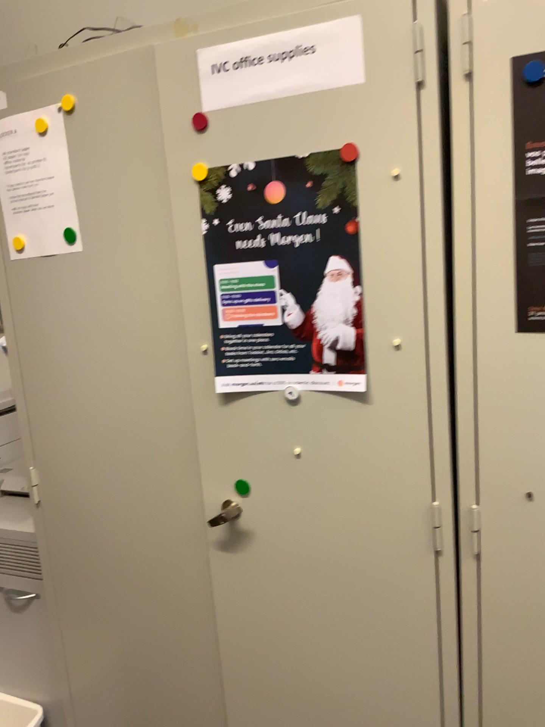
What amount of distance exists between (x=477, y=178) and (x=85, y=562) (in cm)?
119

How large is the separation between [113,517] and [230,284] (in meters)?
0.62

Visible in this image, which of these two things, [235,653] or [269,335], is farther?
[235,653]

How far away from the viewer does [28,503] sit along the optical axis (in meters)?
1.66

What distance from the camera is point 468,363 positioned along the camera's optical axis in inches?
40.3

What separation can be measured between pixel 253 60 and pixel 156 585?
3.59 feet

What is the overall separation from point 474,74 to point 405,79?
0.34ft

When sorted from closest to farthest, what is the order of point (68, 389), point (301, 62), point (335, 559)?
point (301, 62) < point (335, 559) < point (68, 389)

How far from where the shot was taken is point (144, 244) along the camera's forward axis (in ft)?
3.96

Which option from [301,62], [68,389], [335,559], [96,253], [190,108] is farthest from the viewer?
[68,389]

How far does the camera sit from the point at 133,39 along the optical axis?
1147 mm

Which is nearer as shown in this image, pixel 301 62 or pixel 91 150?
pixel 301 62

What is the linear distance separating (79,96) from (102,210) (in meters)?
0.23

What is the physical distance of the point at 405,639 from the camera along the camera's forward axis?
1.16 meters

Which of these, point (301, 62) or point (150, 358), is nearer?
point (301, 62)

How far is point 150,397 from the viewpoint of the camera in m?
1.27

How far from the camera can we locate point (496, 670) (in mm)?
1106

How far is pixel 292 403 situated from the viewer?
1.15 m

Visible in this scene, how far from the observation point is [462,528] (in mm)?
1079

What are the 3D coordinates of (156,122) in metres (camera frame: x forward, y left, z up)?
(1.14, 0.22, 0.44)

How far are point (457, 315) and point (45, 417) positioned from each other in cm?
95

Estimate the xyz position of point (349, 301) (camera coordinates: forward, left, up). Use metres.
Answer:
(1.07, -0.14, 0.10)

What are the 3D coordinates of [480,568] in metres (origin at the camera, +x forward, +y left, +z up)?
(1.08, -0.37, -0.38)
